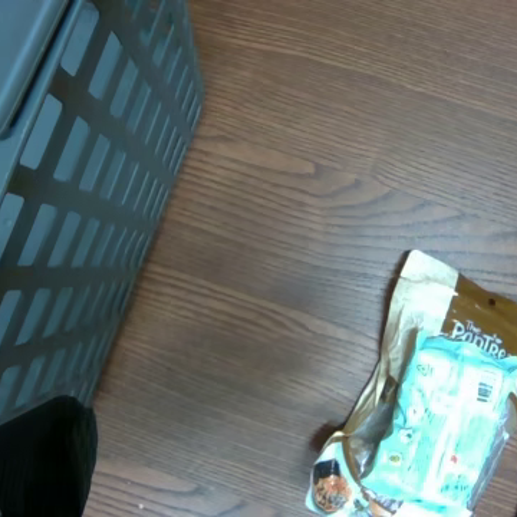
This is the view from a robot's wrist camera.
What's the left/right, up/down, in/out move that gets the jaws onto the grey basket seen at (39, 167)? Left: 10.1 cm, up: 2.7 cm, forward: 10.1 cm.
